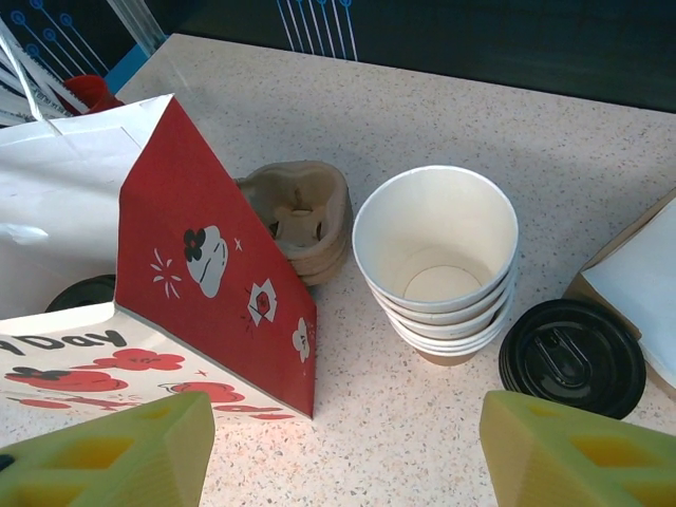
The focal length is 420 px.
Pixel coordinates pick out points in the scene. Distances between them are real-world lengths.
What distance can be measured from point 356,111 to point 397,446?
0.398 metres

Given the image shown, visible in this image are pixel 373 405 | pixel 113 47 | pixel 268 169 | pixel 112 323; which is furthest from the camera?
pixel 113 47

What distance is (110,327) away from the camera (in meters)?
0.153

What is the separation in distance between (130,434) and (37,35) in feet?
2.609

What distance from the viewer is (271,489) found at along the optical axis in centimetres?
34.6

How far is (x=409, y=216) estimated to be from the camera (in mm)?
261

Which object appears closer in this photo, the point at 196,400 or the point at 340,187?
the point at 196,400

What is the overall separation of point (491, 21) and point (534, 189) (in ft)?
0.632

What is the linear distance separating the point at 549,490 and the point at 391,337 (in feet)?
1.059

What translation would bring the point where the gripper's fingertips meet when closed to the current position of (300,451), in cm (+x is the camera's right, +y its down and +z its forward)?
(-3.5, 13.3, 26.2)

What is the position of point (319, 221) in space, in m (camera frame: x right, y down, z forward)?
(-0.019, -0.035, 0.399)

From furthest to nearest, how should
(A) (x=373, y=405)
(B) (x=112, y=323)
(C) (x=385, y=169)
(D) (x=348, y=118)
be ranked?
(D) (x=348, y=118)
(C) (x=385, y=169)
(A) (x=373, y=405)
(B) (x=112, y=323)

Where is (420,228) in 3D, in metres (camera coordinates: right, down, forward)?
(0.054, -0.019, 0.276)

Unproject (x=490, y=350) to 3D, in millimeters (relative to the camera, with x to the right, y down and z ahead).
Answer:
(132, 81, 359)

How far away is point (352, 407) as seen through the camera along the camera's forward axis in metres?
0.363

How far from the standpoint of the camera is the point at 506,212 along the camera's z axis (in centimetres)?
21.9

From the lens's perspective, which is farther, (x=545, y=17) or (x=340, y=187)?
(x=545, y=17)

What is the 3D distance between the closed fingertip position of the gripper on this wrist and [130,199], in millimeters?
132

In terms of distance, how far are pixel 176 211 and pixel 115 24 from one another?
0.717 metres

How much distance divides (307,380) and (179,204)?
0.209 meters

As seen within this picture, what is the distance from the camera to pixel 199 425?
85mm

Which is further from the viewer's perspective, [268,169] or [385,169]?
[385,169]

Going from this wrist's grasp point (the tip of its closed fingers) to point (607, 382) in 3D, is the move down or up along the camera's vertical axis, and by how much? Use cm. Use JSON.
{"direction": "down", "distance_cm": 5.4}

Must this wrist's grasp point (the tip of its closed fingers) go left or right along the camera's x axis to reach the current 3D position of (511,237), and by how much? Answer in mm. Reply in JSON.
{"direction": "right", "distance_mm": 87}

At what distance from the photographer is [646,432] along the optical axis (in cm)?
6.9

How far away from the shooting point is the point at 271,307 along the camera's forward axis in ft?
0.975

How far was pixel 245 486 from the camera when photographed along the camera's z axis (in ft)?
1.152
